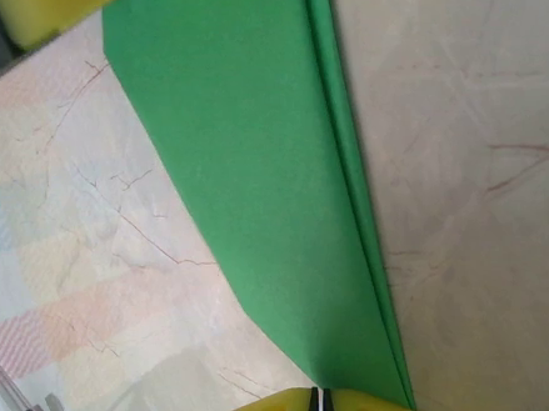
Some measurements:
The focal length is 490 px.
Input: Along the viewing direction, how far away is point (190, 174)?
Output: 9.7 centimetres
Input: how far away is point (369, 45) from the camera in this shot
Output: 6.3 centimetres
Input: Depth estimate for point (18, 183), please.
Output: 22.4 centimetres
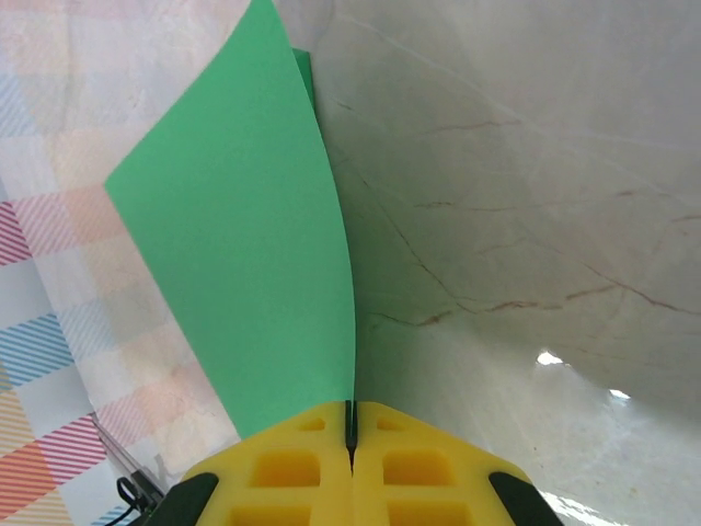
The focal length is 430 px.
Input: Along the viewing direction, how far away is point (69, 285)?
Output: 46.3 centimetres
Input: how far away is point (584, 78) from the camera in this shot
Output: 7.4 centimetres
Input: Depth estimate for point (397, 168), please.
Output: 10.8 centimetres
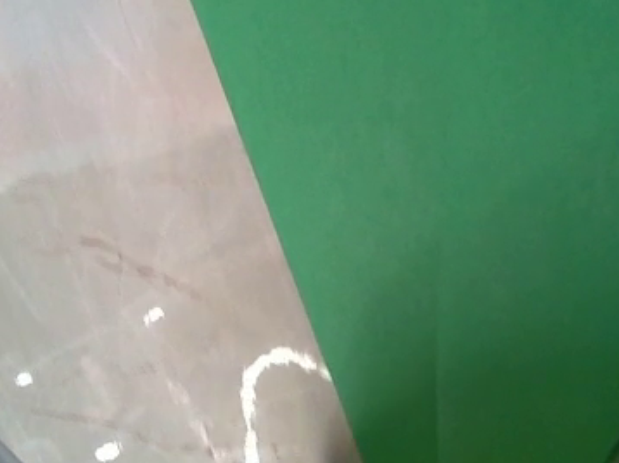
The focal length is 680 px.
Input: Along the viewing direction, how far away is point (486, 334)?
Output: 6.5 centimetres
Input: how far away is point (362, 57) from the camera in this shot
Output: 6.6 centimetres
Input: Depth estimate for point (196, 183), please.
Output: 9.2 centimetres
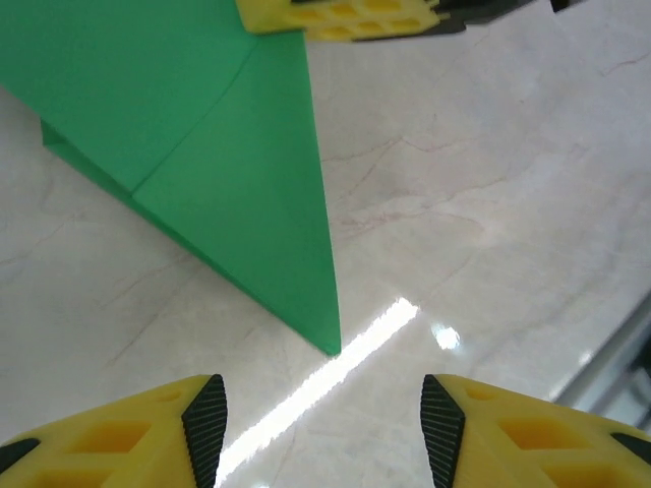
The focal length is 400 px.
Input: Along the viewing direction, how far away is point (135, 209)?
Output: 15.7 centimetres
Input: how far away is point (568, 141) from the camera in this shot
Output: 22.5 centimetres
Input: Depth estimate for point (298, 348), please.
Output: 17.4 centimetres
